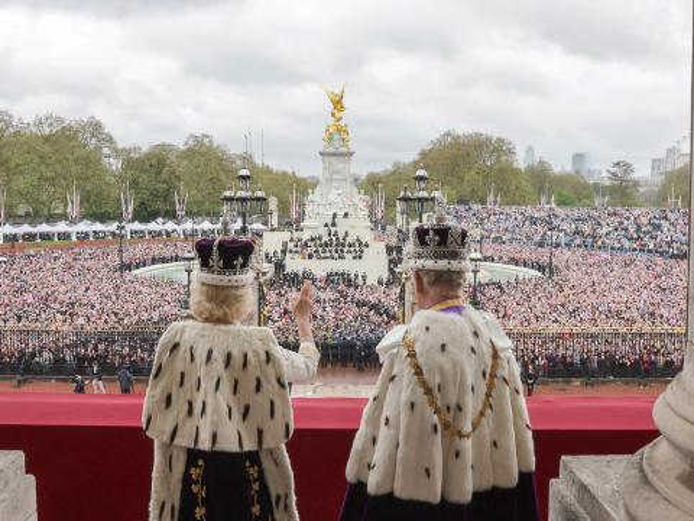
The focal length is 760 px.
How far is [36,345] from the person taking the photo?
1793 cm

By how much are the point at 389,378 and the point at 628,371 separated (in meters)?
15.4

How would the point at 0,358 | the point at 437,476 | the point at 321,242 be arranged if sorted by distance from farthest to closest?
the point at 321,242
the point at 0,358
the point at 437,476

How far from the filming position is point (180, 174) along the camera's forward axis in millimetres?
77174

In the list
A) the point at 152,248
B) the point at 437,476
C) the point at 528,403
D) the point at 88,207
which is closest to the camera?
the point at 437,476

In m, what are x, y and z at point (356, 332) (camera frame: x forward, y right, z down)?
(18.85, 0.23, 1.77)

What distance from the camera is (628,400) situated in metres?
4.35

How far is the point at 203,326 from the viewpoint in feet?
9.67

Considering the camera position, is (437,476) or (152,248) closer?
(437,476)

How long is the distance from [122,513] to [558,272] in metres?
37.8

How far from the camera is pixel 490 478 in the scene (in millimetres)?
2880

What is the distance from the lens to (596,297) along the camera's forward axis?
28.3 metres

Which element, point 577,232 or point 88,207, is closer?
point 577,232

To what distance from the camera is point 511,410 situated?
9.57 ft

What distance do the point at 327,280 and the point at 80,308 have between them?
1204 cm

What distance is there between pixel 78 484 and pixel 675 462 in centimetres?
278

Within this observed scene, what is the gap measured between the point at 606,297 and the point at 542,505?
2558 centimetres

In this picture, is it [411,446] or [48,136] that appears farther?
[48,136]

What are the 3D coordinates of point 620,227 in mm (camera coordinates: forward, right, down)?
(62347, 22188, -2638)

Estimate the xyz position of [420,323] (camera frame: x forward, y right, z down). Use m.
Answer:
(2.81, 0.27, 0.23)

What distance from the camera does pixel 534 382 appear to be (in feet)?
53.1

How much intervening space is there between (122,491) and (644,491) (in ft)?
8.17

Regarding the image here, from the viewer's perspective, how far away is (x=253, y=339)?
2.94 metres
